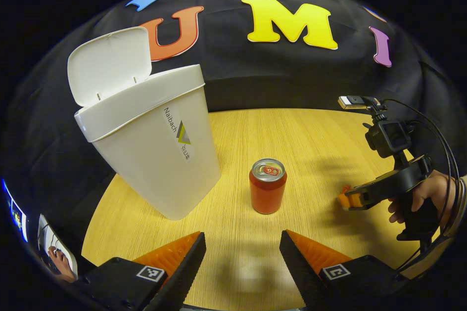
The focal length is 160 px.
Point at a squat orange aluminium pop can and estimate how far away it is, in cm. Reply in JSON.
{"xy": [268, 175], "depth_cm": 22.8}
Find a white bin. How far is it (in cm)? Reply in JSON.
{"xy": [143, 123], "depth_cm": 15.4}
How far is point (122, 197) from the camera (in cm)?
33.4
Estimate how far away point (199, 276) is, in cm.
20.7
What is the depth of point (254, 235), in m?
0.26
